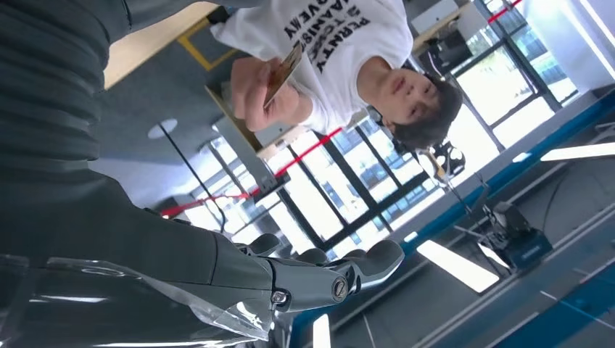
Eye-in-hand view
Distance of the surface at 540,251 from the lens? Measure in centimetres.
The camera is 172.6 centimetres from the surface at 540,251.

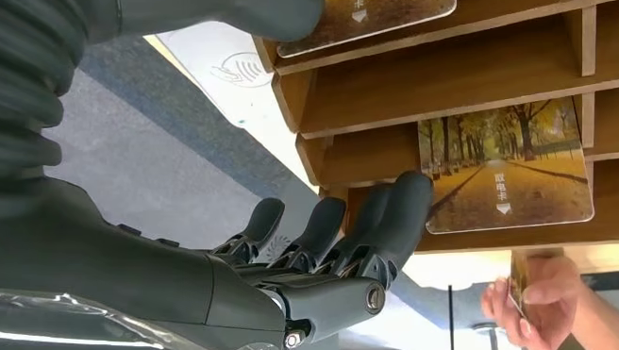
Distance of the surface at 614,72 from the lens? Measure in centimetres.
The camera is 11.7 centimetres from the surface at 614,72.

